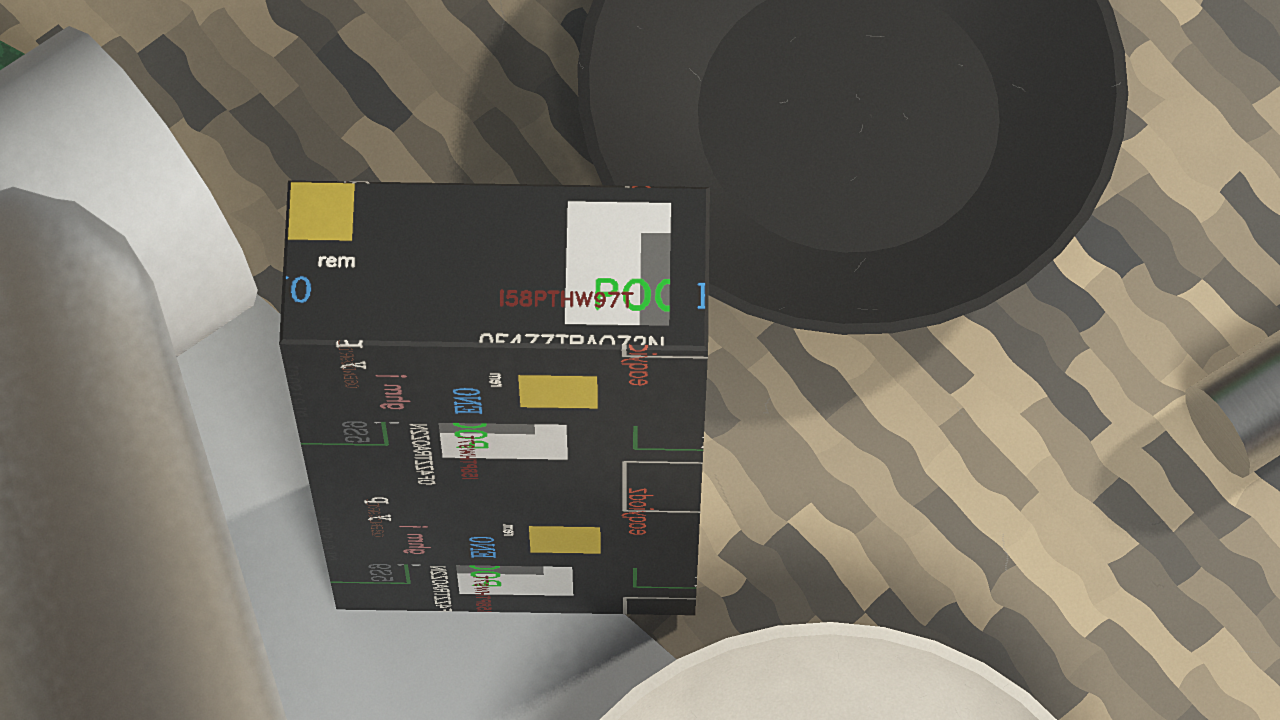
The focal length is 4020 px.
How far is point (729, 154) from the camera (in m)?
1.045
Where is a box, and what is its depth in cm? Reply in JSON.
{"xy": [501, 391], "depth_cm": 85.8}
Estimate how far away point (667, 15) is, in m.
1.050
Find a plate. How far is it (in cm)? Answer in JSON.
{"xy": [862, 143], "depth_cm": 104.6}
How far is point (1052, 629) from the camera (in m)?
1.001
